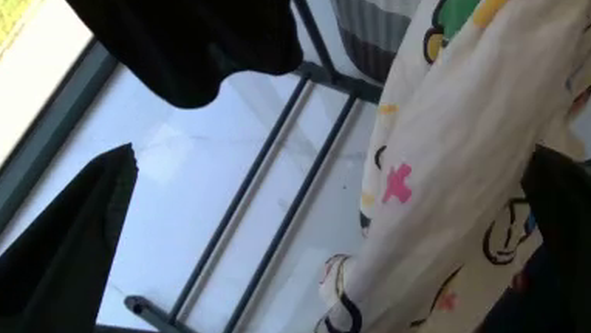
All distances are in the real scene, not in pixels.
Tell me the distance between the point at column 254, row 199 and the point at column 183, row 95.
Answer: 31.7 centimeters.
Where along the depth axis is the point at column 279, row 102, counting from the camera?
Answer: 109.3 centimeters.
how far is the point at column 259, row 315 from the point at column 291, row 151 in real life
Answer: 33.8 centimeters.
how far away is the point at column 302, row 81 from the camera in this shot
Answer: 111.5 centimeters.
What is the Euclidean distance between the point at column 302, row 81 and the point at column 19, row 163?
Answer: 65.8 centimeters.
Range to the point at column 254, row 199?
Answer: 104.1 centimeters.
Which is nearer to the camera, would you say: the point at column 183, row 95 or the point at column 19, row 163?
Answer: The point at column 183, row 95.
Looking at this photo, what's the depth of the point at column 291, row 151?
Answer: 105.9 centimeters.
